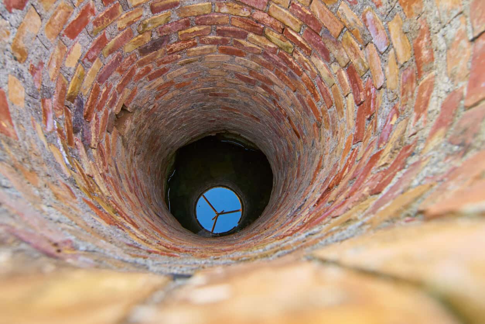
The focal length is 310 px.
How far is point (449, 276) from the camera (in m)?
0.46
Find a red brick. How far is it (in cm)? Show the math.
Location: (423, 49)
Endpoints: (420, 78), (423, 18)
Size in pixels = sqrt((423 - 420)^2 + (78 - 18)^2) = 60 px
Actual size ≈ 20.5 cm
Depth = focal length * actual size / size in pixels = 310 * 20.5 / 60 = 105.9 cm
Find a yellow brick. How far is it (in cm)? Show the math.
Location: (75, 83)
Endpoints: (69, 101), (82, 65)
Size in pixels = sqrt((82 - 69)^2 + (101 - 65)^2) = 38 px
Actual size ≈ 18.0 cm
Depth = focal length * actual size / size in pixels = 310 * 18.0 / 38 = 146.8 cm
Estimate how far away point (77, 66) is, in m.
1.47
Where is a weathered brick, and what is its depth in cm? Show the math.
Location: (460, 55)
Endpoints: (456, 82), (462, 16)
Size in pixels = sqrt((462 - 456)^2 + (82 - 16)^2) = 66 px
Actual size ≈ 19.3 cm
Depth = focal length * actual size / size in pixels = 310 * 19.3 / 66 = 90.7 cm
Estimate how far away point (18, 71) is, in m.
1.18
